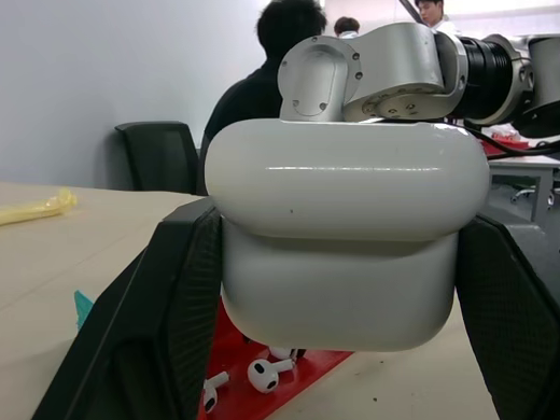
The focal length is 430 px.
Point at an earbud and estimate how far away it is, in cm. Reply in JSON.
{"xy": [263, 373], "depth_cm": 24.3}
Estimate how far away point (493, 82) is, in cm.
31.3
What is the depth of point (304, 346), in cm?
9.1
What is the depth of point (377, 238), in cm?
8.0
